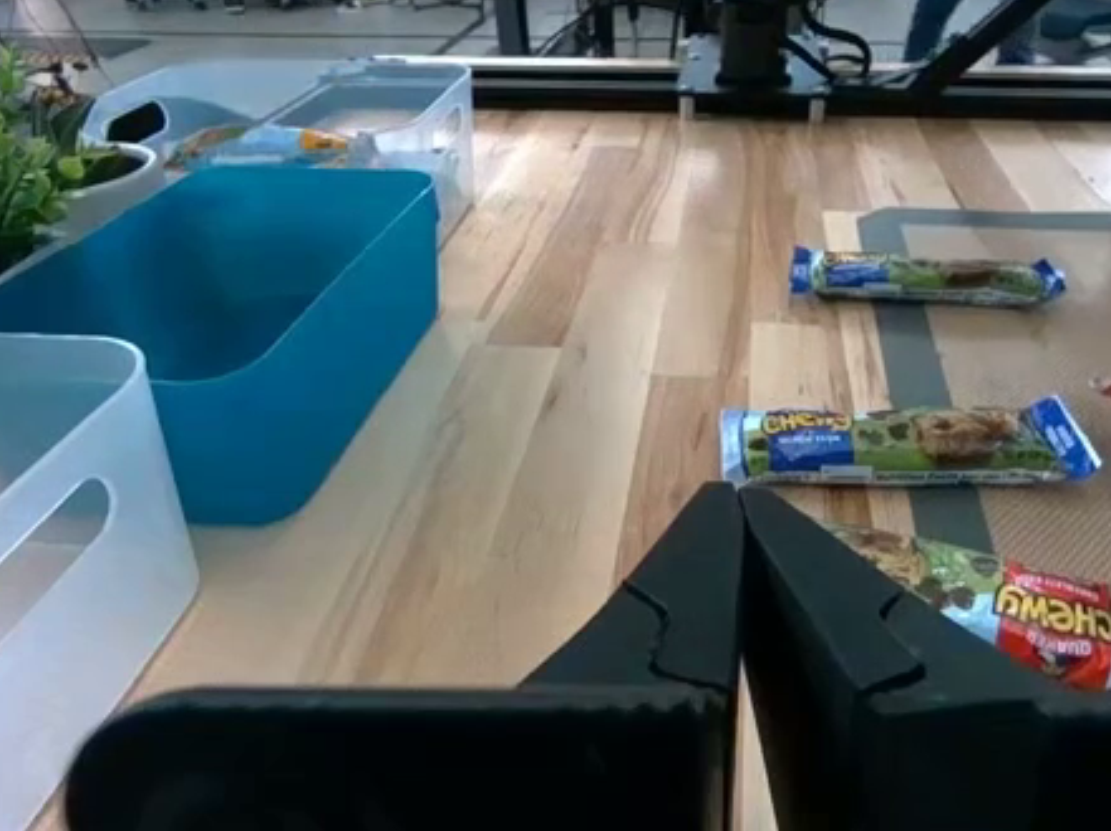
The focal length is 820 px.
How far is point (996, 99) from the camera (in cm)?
69.7
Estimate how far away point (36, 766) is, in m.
0.210
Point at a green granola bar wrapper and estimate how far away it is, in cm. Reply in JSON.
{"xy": [1006, 283], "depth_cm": 41.8}
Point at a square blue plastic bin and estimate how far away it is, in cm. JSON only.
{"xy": [260, 275], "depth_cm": 42.7}
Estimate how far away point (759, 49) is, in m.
0.678
